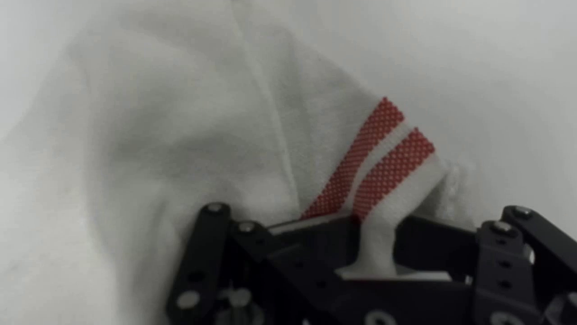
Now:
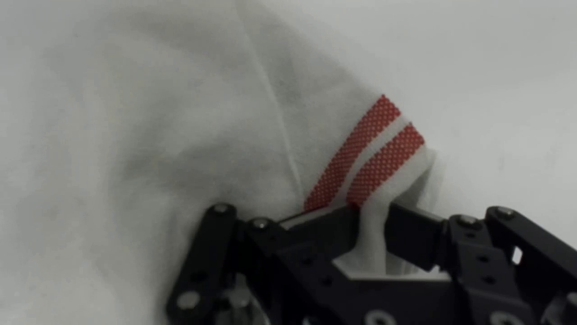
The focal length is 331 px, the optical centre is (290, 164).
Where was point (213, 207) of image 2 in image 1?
moved
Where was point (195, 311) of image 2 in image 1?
on the gripper
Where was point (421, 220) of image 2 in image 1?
moved
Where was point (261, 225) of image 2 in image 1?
on the gripper
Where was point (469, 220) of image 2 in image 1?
on the gripper
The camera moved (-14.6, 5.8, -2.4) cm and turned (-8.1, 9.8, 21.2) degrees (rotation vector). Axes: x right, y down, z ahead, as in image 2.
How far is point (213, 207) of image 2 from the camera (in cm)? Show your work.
Match in image 1: it moved, so can't triangulate
Depth ≈ 12.6 cm
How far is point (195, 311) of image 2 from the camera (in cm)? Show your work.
Match in image 1: it moves with the camera, so can't triangulate
Depth ≈ 7.8 cm
